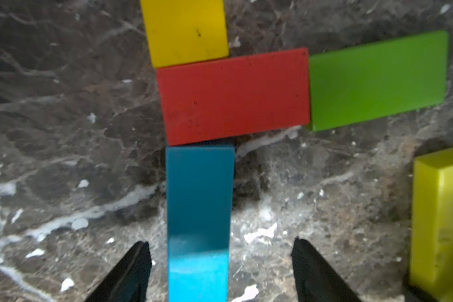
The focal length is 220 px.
Prompt: Would you say the short green block seen at (x=373, y=81) is wider than 5cm? (Y/N)
Response: N

Prompt: How long do you think the red block seen at (x=228, y=97) is?
Response: approx. 5.9cm

Prompt: Range to the blue block seen at (x=200, y=166)?
Response: approx. 8.9cm

Prompt: Figure out the length of the short green block seen at (x=373, y=81).
Response: approx. 5.9cm

